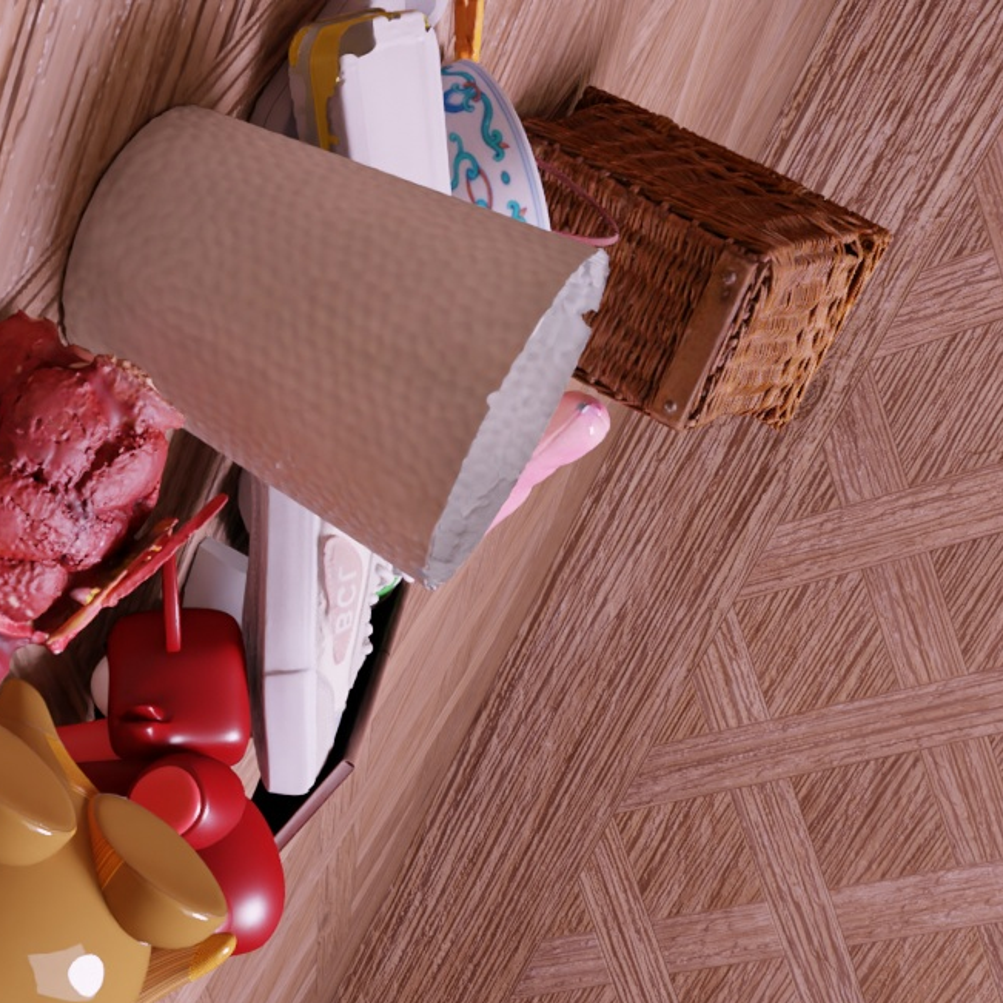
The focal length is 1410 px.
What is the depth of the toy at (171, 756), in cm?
67.5
